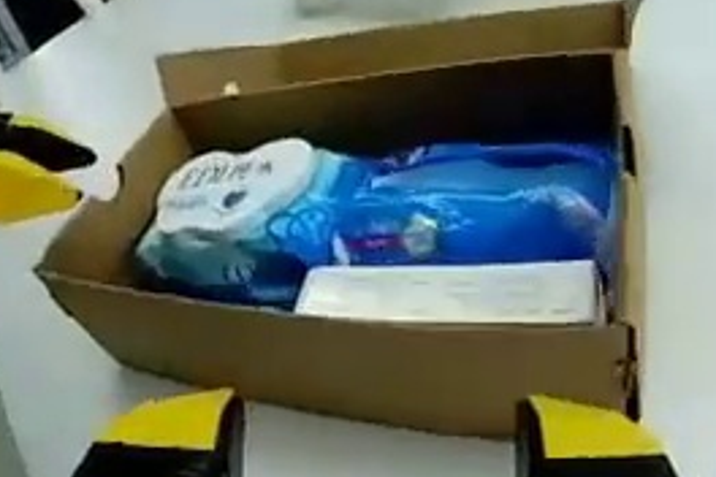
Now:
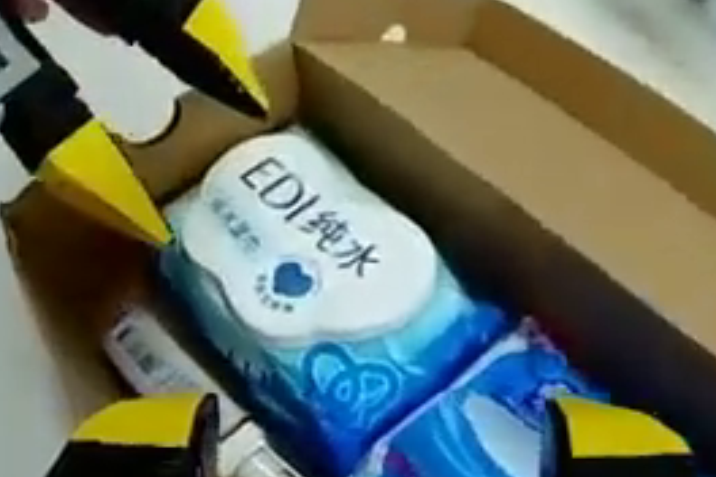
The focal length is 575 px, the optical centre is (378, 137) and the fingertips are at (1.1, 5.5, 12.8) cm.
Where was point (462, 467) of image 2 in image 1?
[385, 202]
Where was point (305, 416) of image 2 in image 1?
[285, 263]
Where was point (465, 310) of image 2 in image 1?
[345, 160]
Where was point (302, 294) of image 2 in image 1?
[243, 198]
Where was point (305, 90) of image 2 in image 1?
[192, 134]
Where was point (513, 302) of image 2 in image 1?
[376, 151]
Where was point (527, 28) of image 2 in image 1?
[314, 44]
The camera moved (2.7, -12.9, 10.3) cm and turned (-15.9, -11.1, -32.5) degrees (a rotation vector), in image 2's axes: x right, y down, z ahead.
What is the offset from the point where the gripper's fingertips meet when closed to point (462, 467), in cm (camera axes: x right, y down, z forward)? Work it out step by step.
Same point in image 1: (385, 202)
Lens distortion: too large to triangulate
Depth ≈ 15.4 cm
Right of the camera ≈ 2.6 cm
Down from the camera ≈ 10.1 cm
Offset = (right, down, depth) − fingertips = (2.6, 10.1, 15.4) − (1.1, 5.5, 12.8) = (1.5, 4.6, 2.6) cm
Between the fingers? no
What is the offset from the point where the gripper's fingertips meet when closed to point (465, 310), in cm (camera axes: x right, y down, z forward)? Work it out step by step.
Same point in image 1: (345, 160)
Lens distortion: small
Without the rotation = (345, 160) rotated by (15.9, 11.1, 32.5) degrees = (490, 15)
Parallax in y = 15 − 310 = -295 px
Pixels from centre = 15 − 137 = -122 px
Depth = (focal length × move down − pixels from centre × move ahead) / parallax = (575 × (-12.9) − (-122) × 10.3) / (-295) = (-7417.5 − (-1256.6)) / (-295) = -6160.9 / (-295) = 20.9 cm
Right of the camera ≈ 3.3 cm
Down from the camera ≈ 6.6 cm
Offset = (right, down, depth) − fingertips = (3.3, 6.6, 20.9) − (1.1, 5.5, 12.8) = (2.2, 1.1, 8.1) cm
Between the fingers? no
